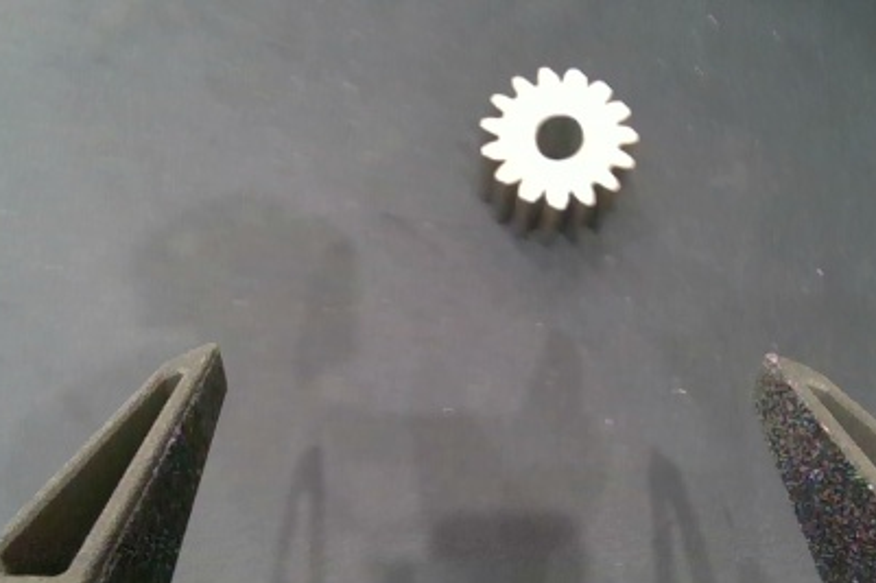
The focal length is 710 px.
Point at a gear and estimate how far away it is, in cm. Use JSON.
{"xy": [553, 153], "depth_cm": 21.4}
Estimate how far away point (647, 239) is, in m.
0.220
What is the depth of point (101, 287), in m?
0.219
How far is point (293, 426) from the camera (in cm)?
21.1
